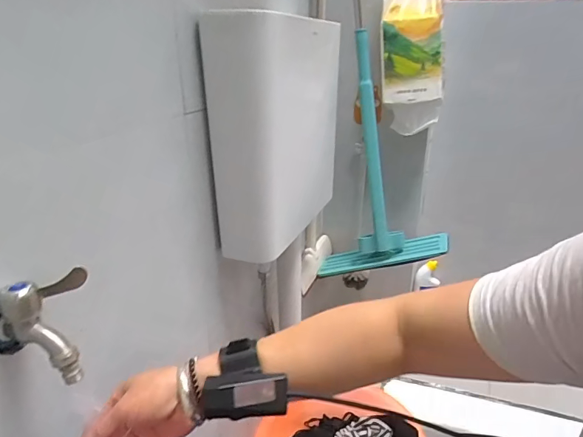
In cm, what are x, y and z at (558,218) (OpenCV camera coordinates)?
(99.3, -0.2, 148.3)

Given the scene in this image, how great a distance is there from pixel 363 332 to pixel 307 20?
51.3 centimetres

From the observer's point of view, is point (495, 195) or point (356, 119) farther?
point (495, 195)

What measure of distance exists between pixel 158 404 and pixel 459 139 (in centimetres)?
108.6

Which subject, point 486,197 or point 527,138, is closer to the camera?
point 527,138

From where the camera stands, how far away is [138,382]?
38.3cm

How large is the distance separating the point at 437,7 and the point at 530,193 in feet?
2.69

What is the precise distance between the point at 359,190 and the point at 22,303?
3.026 ft

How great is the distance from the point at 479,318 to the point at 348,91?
0.83 m

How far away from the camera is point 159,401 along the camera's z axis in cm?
37.7

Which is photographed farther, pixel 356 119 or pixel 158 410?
pixel 356 119

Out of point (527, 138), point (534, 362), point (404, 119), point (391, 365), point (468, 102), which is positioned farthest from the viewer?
point (527, 138)

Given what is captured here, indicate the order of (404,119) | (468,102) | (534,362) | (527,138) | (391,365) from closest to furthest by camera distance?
(534,362)
(391,365)
(404,119)
(468,102)
(527,138)

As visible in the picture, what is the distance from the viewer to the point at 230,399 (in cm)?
33.2

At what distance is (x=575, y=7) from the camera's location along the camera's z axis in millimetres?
973

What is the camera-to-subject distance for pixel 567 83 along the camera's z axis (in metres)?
1.11

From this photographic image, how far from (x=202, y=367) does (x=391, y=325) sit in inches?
7.02

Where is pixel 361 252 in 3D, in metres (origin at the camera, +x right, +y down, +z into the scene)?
(0.189, 0.092, 1.100)

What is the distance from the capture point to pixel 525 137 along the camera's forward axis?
4.007 feet

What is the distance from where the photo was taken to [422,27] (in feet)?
3.00

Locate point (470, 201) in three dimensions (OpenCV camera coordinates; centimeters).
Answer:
(61.1, -5.9, 137.9)

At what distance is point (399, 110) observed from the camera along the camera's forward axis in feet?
3.12

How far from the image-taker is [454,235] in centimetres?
149.2
